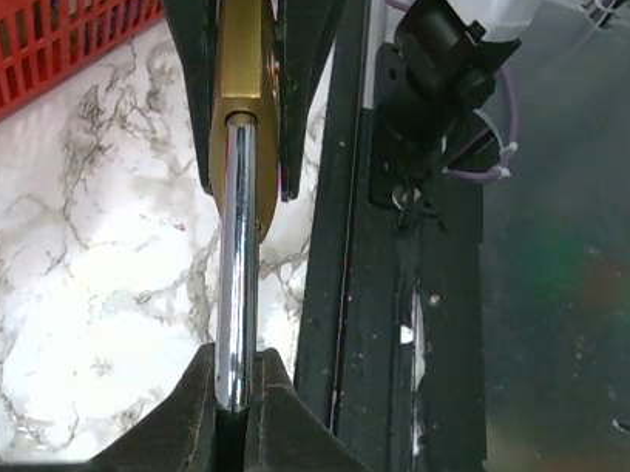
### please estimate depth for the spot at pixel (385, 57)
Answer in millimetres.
642 mm.

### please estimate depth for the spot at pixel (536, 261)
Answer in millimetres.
582 mm.

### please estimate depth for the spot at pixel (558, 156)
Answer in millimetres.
659 mm.

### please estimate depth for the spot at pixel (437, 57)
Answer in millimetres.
494 mm.

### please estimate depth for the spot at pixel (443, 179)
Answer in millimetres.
592 mm.

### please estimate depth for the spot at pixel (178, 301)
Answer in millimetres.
453 mm.

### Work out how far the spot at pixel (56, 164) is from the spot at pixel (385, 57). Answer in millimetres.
It comes to 347 mm.

